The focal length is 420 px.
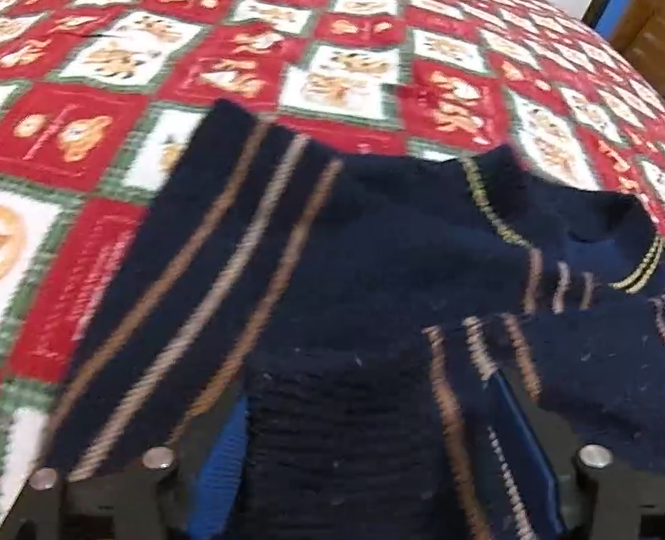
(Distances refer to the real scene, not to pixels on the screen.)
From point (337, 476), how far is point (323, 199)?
0.11 m

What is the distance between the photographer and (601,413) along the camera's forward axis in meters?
0.13

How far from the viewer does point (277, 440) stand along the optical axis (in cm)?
10.7

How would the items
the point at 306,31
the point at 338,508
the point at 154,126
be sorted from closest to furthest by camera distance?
the point at 338,508 → the point at 154,126 → the point at 306,31

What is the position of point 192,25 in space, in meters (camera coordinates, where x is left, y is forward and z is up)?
(0.131, 0.317, 0.217)

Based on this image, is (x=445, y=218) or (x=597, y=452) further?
(x=445, y=218)

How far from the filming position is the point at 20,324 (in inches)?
5.21

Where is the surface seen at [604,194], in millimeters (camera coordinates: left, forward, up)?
(-183, 239, 52)

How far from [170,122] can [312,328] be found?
16.0cm

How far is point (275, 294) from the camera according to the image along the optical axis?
15.1 centimetres

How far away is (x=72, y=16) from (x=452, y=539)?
0.47 m

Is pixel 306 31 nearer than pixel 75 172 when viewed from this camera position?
No

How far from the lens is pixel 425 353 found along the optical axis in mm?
141

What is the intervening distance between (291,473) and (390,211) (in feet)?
0.41

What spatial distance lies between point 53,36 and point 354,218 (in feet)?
1.07

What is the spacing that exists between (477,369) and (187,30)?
1.132ft

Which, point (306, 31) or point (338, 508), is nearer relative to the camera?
point (338, 508)

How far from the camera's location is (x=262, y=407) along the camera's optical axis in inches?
4.39

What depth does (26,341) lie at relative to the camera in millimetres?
129

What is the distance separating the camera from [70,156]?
0.19m

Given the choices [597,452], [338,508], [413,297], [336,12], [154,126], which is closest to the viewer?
[597,452]

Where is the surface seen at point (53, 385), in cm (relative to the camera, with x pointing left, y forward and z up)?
(10.2, 12.4, -4.1)

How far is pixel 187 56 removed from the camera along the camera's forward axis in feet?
0.91
